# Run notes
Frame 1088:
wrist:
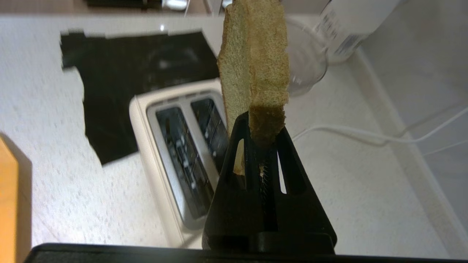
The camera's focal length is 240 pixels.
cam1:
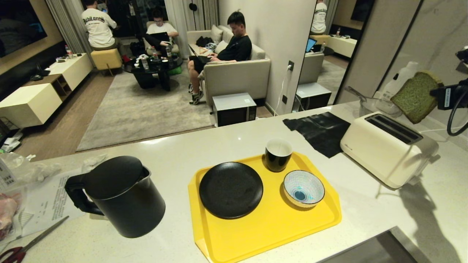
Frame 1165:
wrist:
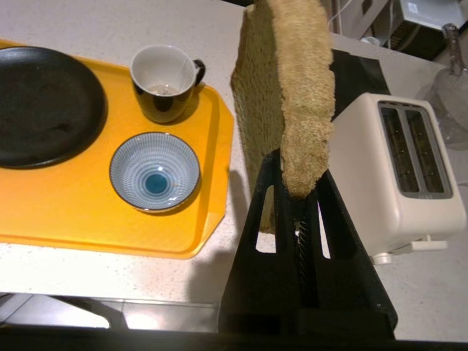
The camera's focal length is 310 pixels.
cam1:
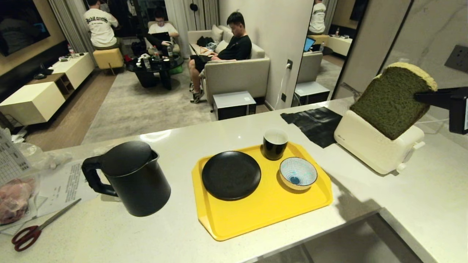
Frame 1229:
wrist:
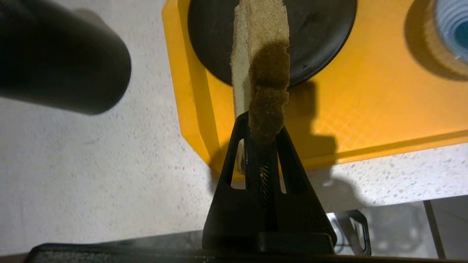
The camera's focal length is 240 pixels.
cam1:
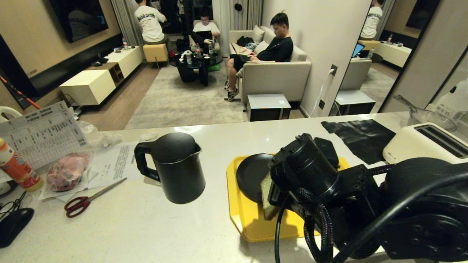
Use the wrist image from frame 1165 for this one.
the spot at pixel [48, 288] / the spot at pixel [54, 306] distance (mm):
21
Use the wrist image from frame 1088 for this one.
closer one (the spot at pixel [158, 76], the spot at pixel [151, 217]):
spot at pixel [151, 217]
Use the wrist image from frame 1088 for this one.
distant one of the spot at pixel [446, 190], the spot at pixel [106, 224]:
spot at pixel [446, 190]
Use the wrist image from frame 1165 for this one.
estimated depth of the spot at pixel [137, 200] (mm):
424
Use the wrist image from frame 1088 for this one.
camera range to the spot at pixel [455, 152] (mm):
451
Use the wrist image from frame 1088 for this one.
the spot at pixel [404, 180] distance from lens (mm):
526
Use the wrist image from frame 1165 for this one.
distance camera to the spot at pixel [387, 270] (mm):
496
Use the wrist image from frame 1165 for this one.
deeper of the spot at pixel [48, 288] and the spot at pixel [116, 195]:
spot at pixel [116, 195]
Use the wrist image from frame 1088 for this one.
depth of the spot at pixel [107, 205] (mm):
374
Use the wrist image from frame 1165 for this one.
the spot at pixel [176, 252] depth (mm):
434
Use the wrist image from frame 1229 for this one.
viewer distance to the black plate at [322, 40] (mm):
247
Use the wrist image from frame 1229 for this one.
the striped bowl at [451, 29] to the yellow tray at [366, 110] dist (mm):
98
